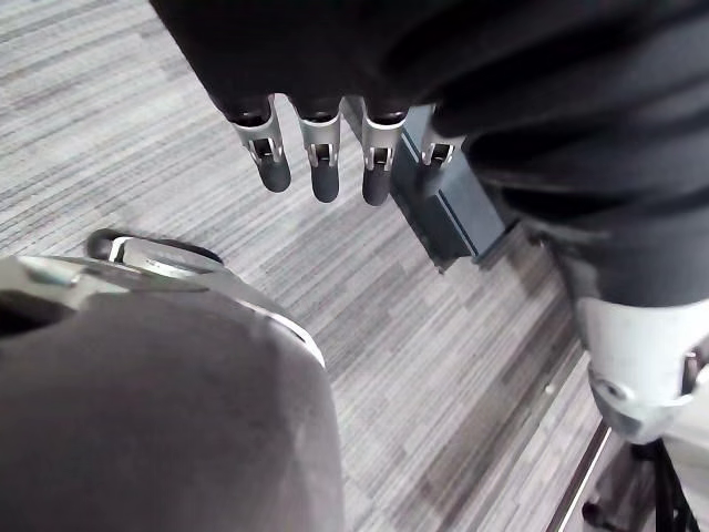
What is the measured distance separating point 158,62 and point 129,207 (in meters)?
0.248

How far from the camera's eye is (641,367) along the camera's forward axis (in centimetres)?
9.8

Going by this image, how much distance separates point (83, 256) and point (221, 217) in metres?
0.205

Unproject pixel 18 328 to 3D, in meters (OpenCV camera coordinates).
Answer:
(-0.138, 0.021, 0.133)

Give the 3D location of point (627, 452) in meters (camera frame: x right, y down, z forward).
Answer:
(0.867, 0.586, 1.111)

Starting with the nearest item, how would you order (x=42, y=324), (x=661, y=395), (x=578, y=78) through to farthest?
(x=578, y=78) → (x=661, y=395) → (x=42, y=324)

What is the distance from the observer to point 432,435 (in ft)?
2.482

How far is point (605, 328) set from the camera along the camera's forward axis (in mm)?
94

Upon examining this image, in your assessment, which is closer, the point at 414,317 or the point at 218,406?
the point at 218,406

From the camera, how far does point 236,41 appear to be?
0.068m

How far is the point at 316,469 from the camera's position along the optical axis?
127mm

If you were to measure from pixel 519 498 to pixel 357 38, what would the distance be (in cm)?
108.5

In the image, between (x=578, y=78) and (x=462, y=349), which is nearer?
(x=578, y=78)

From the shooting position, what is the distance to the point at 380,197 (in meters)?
0.166

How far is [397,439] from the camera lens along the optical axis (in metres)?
0.717

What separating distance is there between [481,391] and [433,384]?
0.148m

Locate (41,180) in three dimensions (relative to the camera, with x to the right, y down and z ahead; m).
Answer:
(-0.467, -0.137, 0.482)

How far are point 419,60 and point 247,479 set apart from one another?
4.72 inches

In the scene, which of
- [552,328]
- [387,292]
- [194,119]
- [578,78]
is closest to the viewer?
[578,78]

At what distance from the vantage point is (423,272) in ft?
2.547

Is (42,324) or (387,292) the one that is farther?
(387,292)

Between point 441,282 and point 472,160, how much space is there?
0.735m

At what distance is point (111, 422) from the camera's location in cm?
9.6
